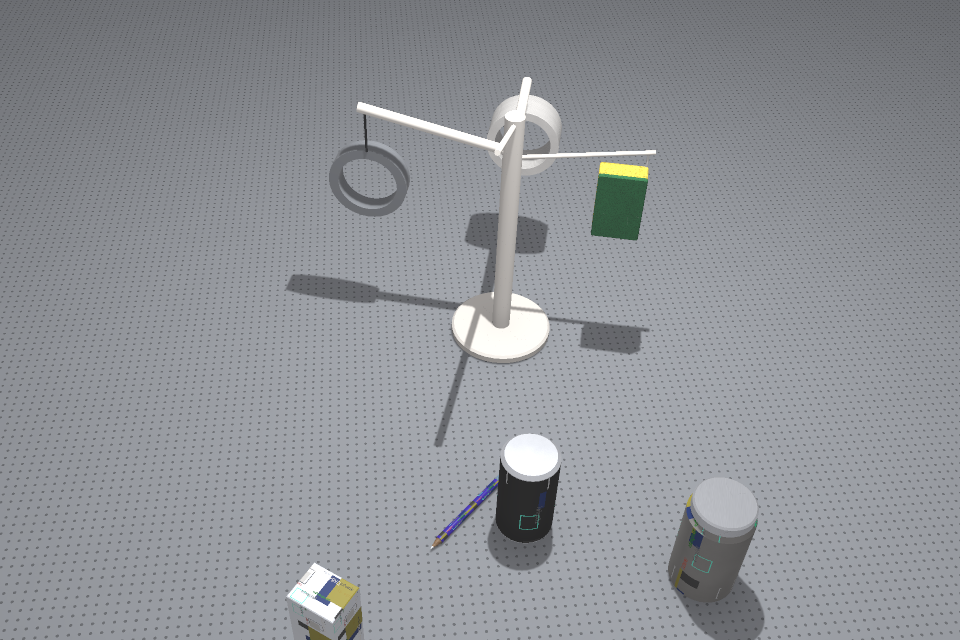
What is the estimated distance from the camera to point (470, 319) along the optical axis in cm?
133.8

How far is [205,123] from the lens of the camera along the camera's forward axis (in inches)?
67.45

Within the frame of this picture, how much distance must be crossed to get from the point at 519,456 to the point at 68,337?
67.7 centimetres

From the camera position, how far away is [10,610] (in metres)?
1.00

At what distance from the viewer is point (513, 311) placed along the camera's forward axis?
1.35 metres

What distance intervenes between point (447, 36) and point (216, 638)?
138.1 centimetres

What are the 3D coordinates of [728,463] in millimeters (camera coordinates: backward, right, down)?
(-1183, 308, 178)

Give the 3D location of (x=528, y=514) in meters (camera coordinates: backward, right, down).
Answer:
(-1.044, 0.053, 0.213)

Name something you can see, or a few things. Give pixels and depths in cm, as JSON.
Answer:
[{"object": "can", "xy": [527, 487], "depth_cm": 101.2}, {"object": "pen", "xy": [465, 513], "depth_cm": 110.2}]

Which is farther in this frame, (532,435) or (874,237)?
(874,237)

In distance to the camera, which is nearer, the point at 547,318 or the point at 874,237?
the point at 547,318

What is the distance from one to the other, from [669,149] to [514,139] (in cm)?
66.5

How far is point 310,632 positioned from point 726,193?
107.6 centimetres

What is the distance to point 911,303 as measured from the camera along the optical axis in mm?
1419

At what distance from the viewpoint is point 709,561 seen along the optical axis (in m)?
0.98

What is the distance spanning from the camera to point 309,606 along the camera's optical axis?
2.656 feet

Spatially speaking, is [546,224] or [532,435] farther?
[546,224]

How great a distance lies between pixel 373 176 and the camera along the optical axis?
1610mm
